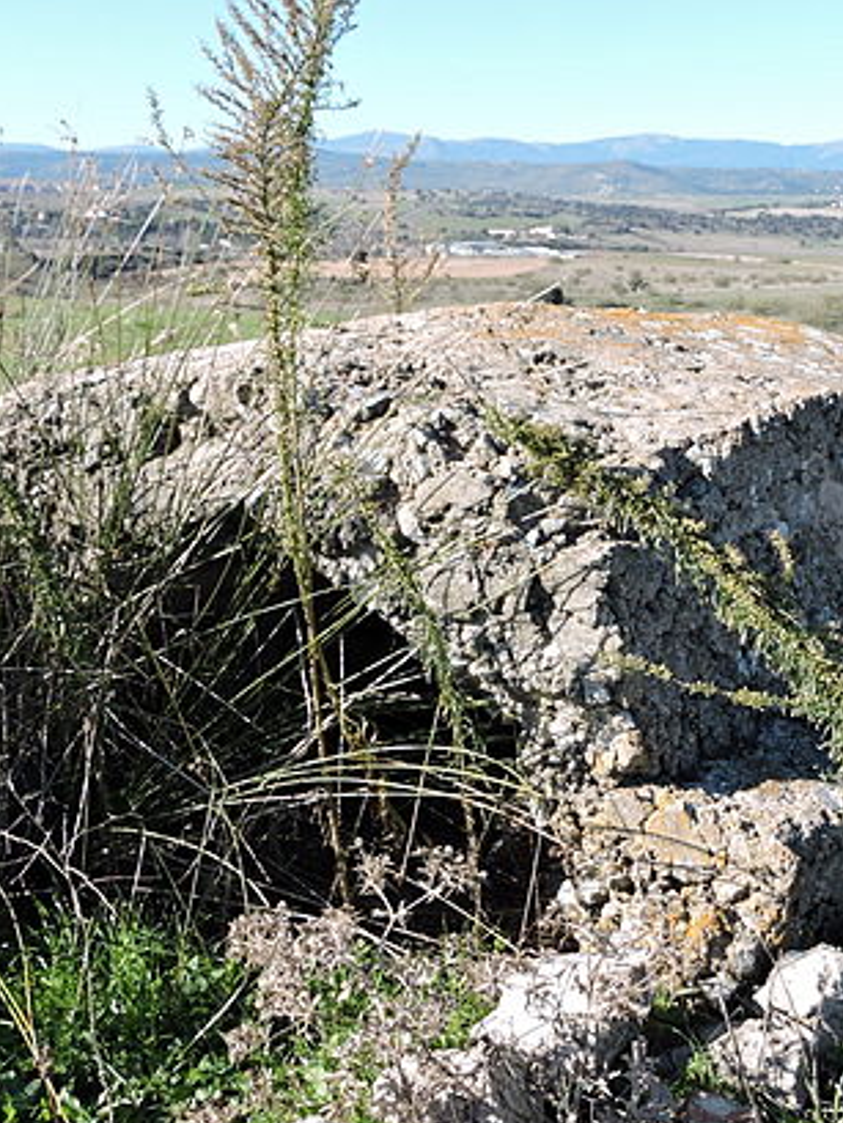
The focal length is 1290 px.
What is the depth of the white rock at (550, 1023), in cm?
279.9
